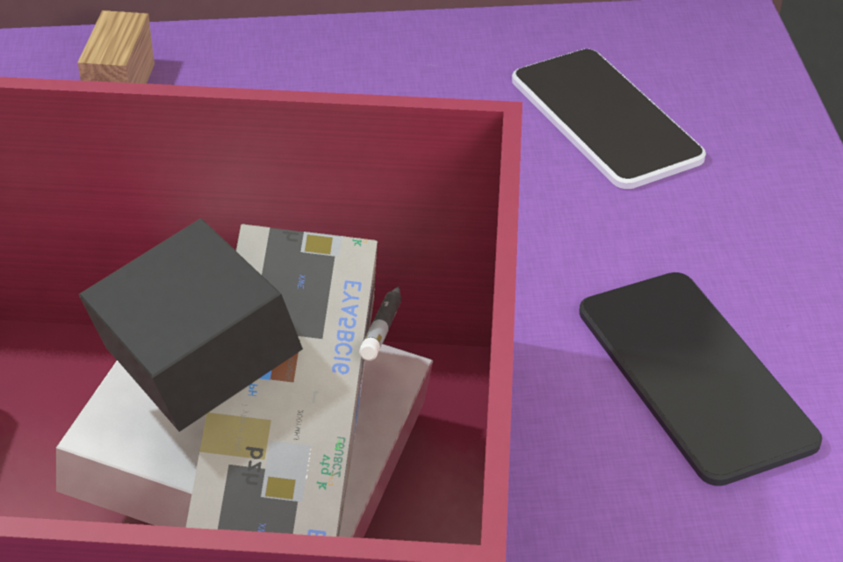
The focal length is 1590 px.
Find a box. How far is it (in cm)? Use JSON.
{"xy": [191, 322], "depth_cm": 71.9}
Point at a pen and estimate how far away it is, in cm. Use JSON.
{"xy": [380, 325], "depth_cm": 76.6}
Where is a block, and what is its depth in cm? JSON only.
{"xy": [118, 49], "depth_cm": 107.8}
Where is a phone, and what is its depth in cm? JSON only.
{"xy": [700, 378], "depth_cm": 89.6}
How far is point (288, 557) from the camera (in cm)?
59.8
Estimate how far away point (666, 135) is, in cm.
106.7
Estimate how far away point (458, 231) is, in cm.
86.4
